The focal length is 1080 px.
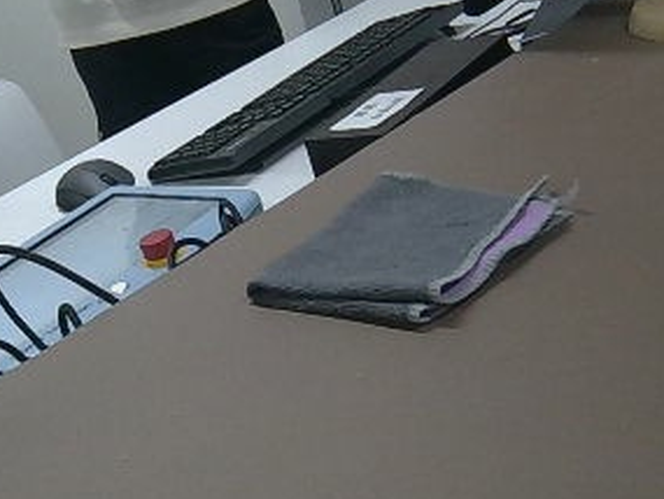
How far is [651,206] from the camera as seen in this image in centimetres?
53.8

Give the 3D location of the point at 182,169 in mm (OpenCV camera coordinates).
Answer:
(-152, -82, 1109)

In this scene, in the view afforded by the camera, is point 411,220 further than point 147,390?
Yes

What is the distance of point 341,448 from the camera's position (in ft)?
1.368

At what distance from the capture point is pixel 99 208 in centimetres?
102.5

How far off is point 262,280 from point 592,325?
17.5 centimetres

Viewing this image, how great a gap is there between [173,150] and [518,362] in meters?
0.851

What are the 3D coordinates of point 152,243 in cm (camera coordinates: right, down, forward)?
(-13.9, -0.5, 83.6)

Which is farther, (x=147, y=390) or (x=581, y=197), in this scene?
(x=581, y=197)

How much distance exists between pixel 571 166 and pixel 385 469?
27.1 cm

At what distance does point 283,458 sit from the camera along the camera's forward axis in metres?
0.422

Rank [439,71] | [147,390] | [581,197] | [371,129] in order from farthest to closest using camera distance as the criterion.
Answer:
[439,71] → [371,129] → [581,197] → [147,390]

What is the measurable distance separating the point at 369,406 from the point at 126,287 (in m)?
0.413

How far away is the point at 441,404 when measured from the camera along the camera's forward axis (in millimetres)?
427

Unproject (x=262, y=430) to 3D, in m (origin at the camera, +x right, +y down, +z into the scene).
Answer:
(-0.029, 0.075, 0.445)

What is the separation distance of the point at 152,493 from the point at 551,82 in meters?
0.441

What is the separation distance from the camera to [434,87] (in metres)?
0.936

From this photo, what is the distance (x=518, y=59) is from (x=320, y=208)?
239 mm

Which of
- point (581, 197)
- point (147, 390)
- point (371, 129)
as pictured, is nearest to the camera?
point (147, 390)

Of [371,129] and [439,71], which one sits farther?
[439,71]

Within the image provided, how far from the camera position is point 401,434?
41.4 cm

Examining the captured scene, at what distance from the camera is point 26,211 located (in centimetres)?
119.1

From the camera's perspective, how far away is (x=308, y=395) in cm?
46.1
